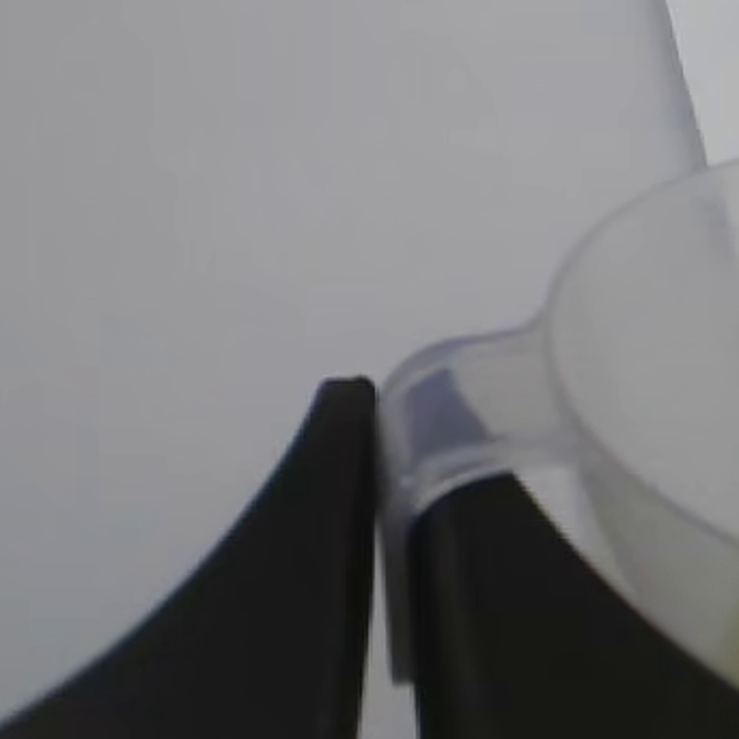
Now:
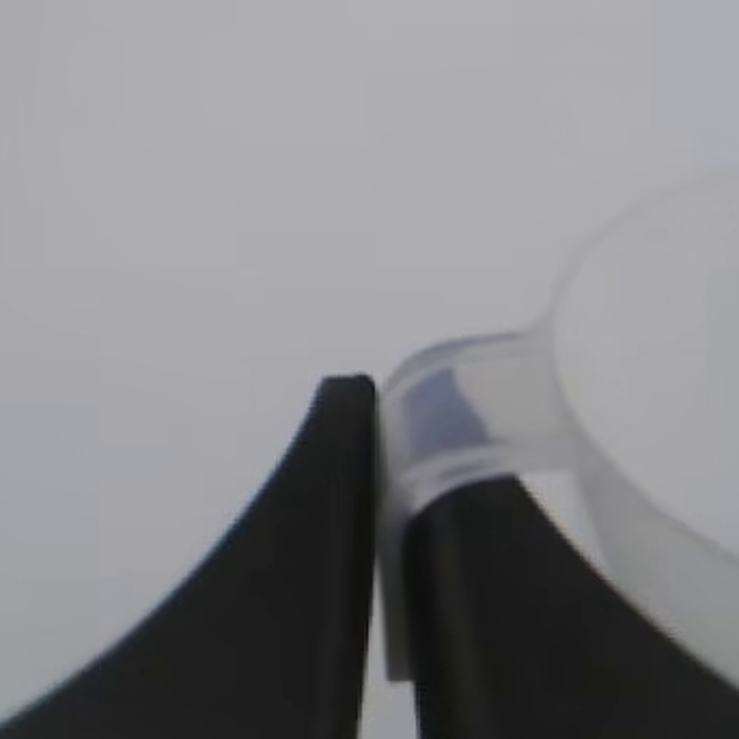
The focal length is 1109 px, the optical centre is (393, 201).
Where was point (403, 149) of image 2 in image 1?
[185, 127]
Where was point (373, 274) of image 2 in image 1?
[122, 234]
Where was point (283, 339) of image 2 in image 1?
[12, 271]
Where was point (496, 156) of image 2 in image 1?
[270, 158]
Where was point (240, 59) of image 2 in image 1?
out of view
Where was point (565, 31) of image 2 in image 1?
[364, 67]
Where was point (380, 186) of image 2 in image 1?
[152, 154]
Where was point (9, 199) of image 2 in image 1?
out of view
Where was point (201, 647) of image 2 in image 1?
on the gripper
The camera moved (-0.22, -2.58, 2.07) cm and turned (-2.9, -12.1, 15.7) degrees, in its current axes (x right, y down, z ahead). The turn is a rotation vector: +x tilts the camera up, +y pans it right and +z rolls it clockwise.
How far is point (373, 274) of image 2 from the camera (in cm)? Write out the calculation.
In image 1: (122, 234)
Lens distortion: small
Without the rotation = (122, 234) rotated by (2.9, 12.1, -15.7) degrees = (370, 217)
Shift in y = 217 - 274 = -57 px
Pixels from centre = 217 - 201 = 16 px
Depth = (focal length · move down - pixels from centre · move ahead) / shift = (1109 · (-2.58) - 16 · 2.07) / (-57) = (-2861.22 - 33.12) / (-57) = -2894.34 / (-57) = 50.8 cm
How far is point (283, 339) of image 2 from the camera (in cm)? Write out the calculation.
In image 1: (12, 271)
Lens distortion: small
Without the rotation = (12, 271) rotated by (2.9, 12.1, -15.7) degrees = (281, 278)
Shift in y = 278 - 339 = -61 px
Pixels from centre = 278 - 201 = 77 px
Depth = (focal length · move down - pixels from centre · move ahead) / shift = (1109 · (-2.58) - 77 · 2.07) / (-61) = (-2861.22 - 159.39) / (-61) = -3020.61 / (-61) = 49.5 cm
